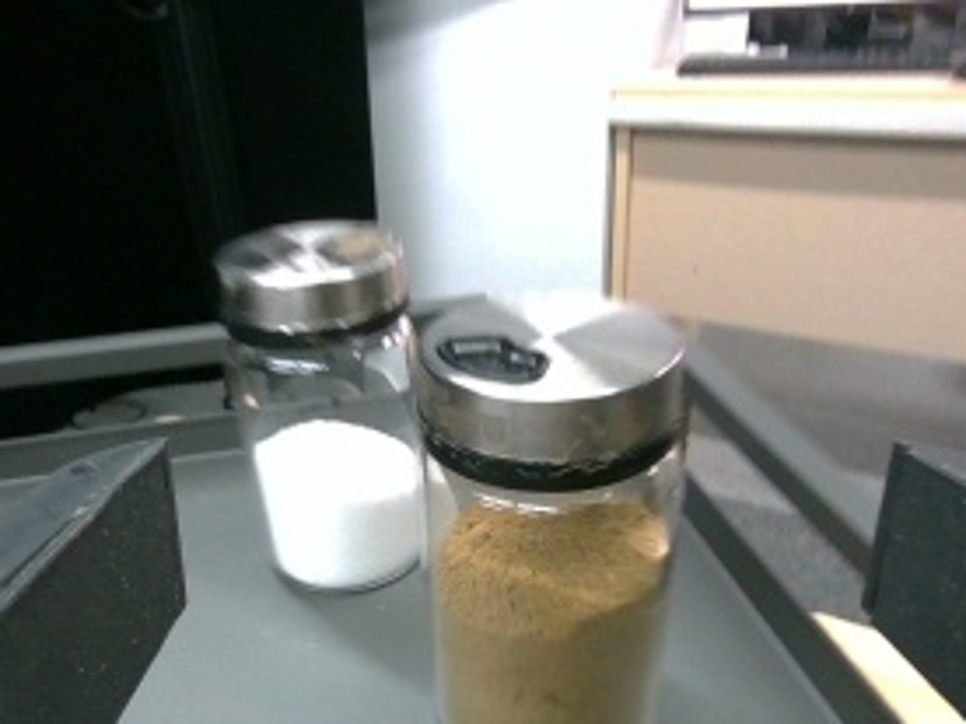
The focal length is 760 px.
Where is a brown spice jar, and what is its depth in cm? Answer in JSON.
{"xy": [551, 578], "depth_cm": 16.3}
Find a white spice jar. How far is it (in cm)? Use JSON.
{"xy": [313, 274], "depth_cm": 21.4}
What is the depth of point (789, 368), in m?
1.90
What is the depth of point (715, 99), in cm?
131.6
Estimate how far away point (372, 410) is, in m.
0.23
